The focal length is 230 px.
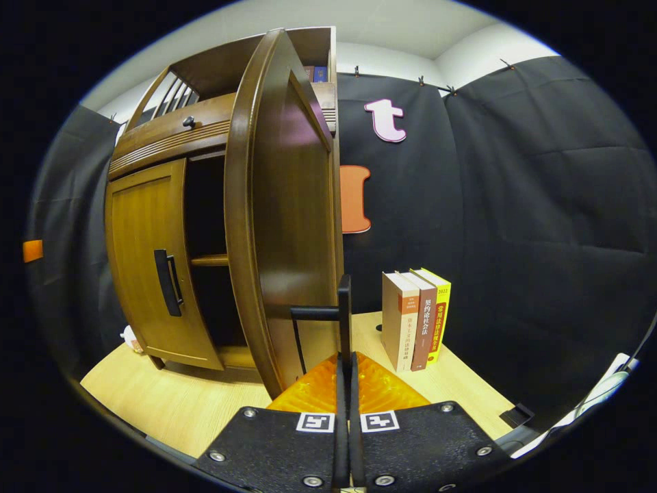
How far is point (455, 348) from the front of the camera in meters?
0.829

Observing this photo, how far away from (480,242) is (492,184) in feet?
0.951

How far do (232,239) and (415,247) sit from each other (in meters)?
0.777

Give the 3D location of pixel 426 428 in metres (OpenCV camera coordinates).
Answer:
(0.032, 0.066, 0.044)

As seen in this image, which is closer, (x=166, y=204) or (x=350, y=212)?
(x=166, y=204)

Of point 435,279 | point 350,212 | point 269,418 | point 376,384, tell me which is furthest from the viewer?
point 350,212

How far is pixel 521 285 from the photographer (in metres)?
0.579

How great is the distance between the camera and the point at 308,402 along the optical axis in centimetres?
7.4

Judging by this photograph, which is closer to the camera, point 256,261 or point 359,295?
point 256,261

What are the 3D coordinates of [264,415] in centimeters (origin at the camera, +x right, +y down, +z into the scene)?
(-2.5, 6.9, 5.7)

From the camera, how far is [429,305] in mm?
290

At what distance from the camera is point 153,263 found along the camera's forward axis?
26.6 cm

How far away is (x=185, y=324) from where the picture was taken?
0.911 ft

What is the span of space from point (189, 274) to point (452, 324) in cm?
106.0

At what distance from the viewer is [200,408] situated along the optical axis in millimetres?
210

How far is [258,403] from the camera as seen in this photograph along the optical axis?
242mm

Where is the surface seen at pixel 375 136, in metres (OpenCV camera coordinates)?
(0.174, -0.487, 0.767)

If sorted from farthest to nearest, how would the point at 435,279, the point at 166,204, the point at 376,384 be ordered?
the point at 435,279 → the point at 166,204 → the point at 376,384

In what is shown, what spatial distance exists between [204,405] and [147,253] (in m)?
0.283

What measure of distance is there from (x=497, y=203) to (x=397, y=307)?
75.9cm

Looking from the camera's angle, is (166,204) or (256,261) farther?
(166,204)

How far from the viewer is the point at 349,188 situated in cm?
74.0

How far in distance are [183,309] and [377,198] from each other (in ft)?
2.292
